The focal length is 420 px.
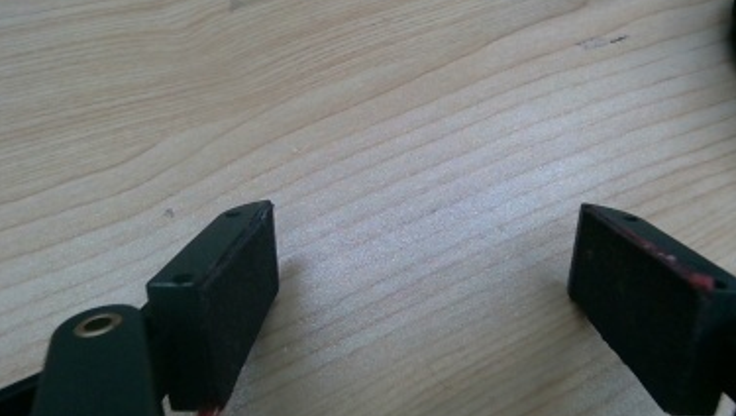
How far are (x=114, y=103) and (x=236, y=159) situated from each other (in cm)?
4.8

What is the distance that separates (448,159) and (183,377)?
8.7 centimetres

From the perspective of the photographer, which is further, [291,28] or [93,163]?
[291,28]

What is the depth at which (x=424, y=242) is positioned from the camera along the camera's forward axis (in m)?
0.110

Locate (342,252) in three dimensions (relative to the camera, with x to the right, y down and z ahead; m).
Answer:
(-0.006, 0.011, 0.109)

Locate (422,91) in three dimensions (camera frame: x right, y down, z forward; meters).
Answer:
(0.018, -0.037, 0.135)

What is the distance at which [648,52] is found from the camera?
0.141 meters

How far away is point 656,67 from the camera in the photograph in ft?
0.451

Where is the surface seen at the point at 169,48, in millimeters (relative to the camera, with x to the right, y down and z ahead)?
(-68, -55, 147)

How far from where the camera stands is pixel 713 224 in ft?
0.359

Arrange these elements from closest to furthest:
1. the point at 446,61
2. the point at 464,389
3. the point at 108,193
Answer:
1. the point at 464,389
2. the point at 108,193
3. the point at 446,61

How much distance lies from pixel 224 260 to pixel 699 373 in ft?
0.240

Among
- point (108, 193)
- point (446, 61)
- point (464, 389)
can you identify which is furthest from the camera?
point (446, 61)

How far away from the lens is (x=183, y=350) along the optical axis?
6.2cm

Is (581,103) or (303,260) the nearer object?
(303,260)

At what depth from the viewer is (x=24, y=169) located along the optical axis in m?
0.125

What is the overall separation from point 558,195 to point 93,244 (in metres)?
0.125

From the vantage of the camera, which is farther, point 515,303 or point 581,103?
point 581,103

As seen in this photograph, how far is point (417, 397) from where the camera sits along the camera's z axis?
0.092m

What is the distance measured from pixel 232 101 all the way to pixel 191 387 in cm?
9.5

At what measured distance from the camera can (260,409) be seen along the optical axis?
9.2cm

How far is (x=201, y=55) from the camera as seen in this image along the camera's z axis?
145 millimetres

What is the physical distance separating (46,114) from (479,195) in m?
0.135
